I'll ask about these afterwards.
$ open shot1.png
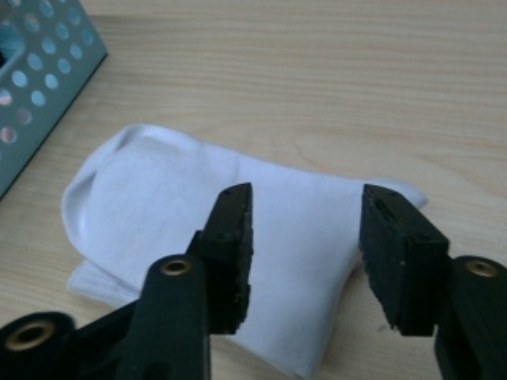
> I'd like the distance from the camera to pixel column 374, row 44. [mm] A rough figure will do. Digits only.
230
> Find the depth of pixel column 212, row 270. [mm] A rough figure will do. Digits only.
74
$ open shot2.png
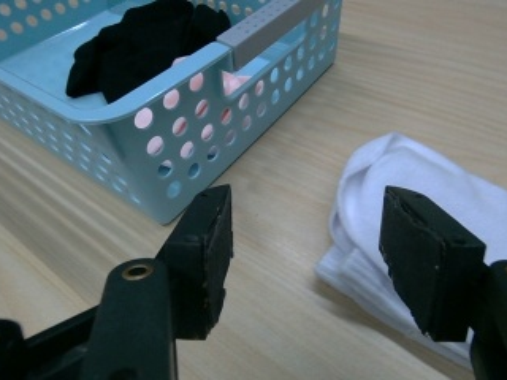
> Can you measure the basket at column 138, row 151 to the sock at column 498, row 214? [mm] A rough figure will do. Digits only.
162
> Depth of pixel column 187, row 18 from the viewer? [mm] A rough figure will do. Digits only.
303
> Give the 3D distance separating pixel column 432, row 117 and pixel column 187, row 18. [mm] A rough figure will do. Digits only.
219
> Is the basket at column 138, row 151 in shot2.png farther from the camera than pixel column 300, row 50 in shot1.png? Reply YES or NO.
NO
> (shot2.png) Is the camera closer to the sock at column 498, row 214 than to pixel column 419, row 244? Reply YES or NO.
NO
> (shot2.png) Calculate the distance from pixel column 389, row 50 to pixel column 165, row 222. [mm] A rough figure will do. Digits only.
230
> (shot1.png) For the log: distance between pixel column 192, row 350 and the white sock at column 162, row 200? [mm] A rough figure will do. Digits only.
118
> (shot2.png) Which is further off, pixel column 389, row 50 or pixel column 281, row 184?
pixel column 389, row 50
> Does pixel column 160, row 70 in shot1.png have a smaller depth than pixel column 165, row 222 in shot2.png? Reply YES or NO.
NO
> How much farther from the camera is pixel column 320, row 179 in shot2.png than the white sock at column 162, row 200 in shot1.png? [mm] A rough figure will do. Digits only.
40
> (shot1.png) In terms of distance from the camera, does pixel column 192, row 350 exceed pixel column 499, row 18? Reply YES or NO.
NO
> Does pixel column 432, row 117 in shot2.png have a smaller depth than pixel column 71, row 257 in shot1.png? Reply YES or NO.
NO
